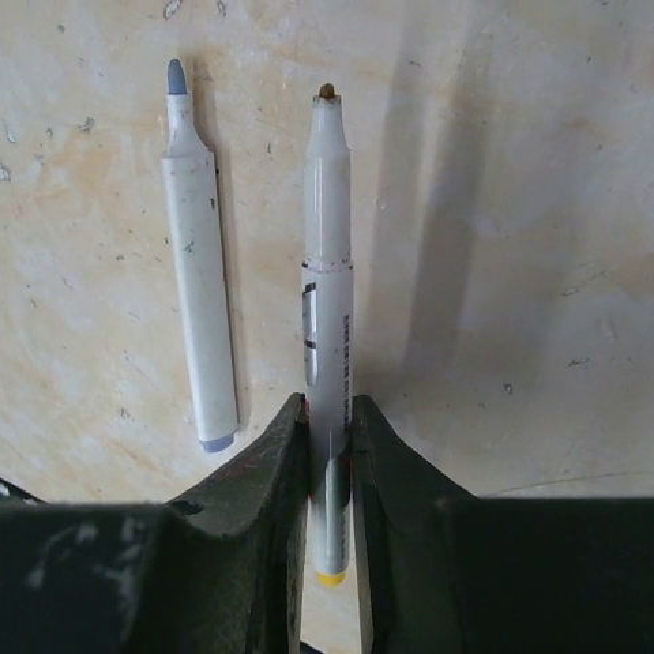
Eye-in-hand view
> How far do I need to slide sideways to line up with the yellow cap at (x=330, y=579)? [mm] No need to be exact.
left 1
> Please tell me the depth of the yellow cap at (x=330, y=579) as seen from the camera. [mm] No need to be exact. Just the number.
144
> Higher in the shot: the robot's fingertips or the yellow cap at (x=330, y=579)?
the robot's fingertips
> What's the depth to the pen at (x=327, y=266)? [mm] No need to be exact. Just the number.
104
